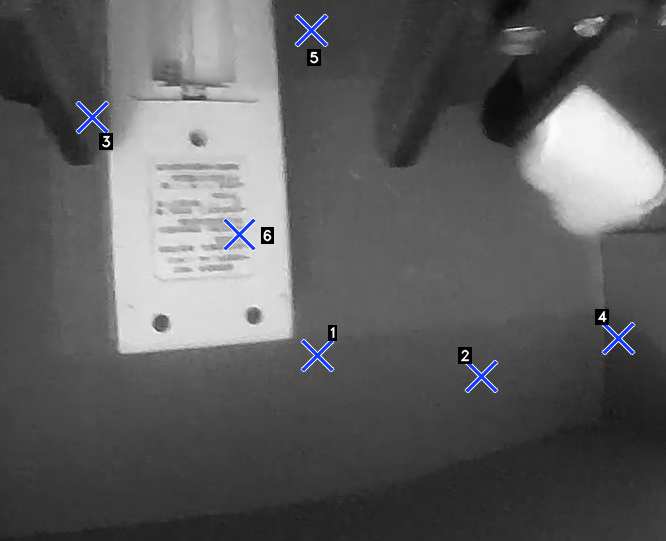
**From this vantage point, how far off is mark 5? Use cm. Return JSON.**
{"estimate_cm": 16.7}

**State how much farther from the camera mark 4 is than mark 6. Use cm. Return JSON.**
{"estimate_cm": 8.7}

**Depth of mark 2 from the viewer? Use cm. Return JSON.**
{"estimate_cm": 20.0}

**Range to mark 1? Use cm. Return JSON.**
{"estimate_cm": 17.0}

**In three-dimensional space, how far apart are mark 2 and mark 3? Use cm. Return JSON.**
{"estimate_cm": 15.4}

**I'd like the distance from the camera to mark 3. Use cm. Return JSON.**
{"estimate_cm": 10.7}

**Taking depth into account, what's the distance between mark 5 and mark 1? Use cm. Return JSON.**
{"estimate_cm": 9.9}

